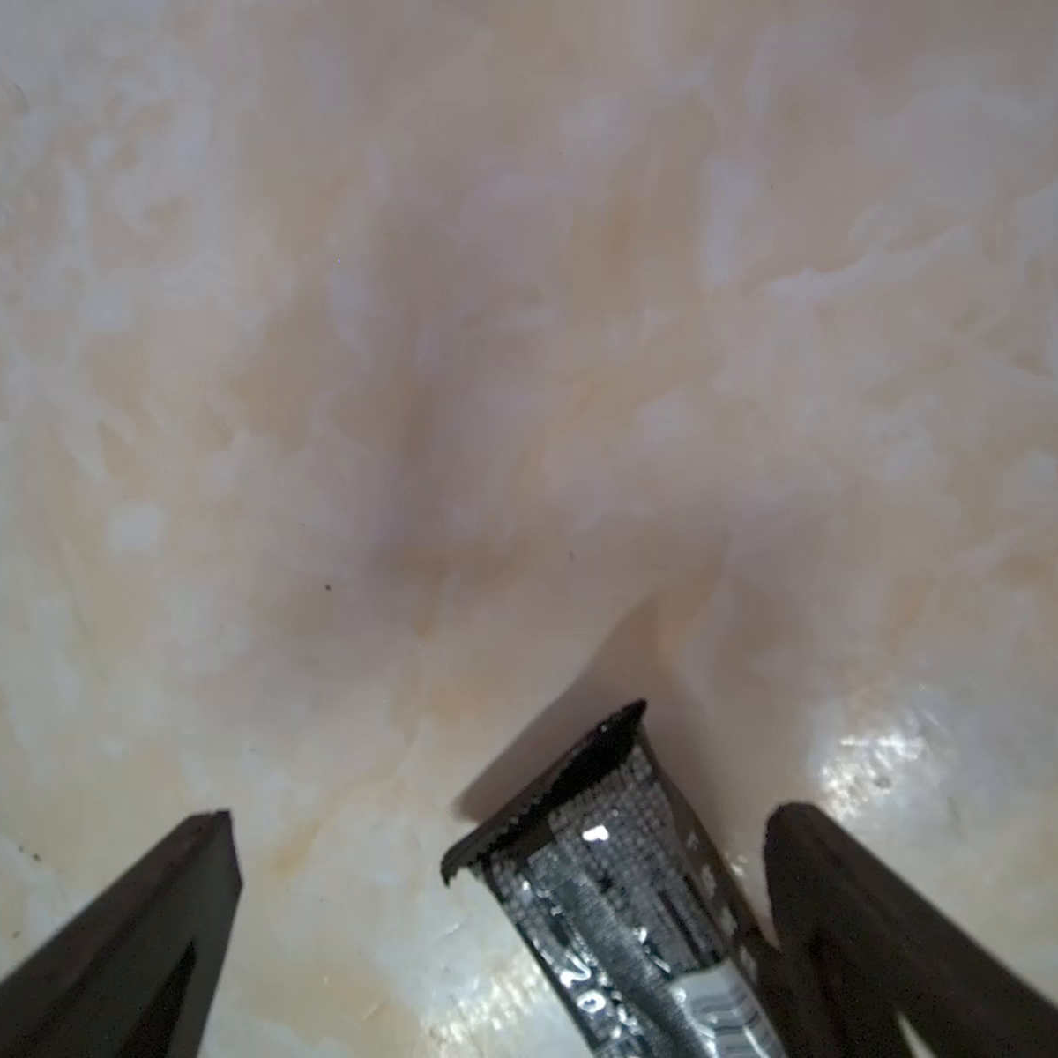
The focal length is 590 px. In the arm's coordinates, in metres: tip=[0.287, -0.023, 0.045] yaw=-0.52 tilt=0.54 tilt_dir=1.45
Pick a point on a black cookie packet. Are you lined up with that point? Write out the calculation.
Black cookie packet: pixel (597, 861)
Spot straight below the gripper: (521, 800)
Gap right in the picture ≈ 0.015 m
Gap up in the picture ≈ -0.009 m
Picture right, in the arm's axes = (cos(yaw), sin(yaw)) = (cos(-0.52), sin(-0.52)) = (0.868, -0.497)
Picture up, in the arm's axes = (-sin(yaw), cos(yaw)) = (0.497, 0.868)
Move = gap right * picture right + gap up * picture up = 0.015 * (0.868, -0.497) + (-0.009) * (0.497, 0.868) = (0.009, -0.015) m
Goal = tip + move = (0.287, -0.023) + (0.009, -0.015) = (0.296, -0.038) m
Length of the move = sqrt(0.009^2 + (-0.015)^2) = 0.017 m
Lined up (within 0.02 m)? 0.017 < 0.02, so yes
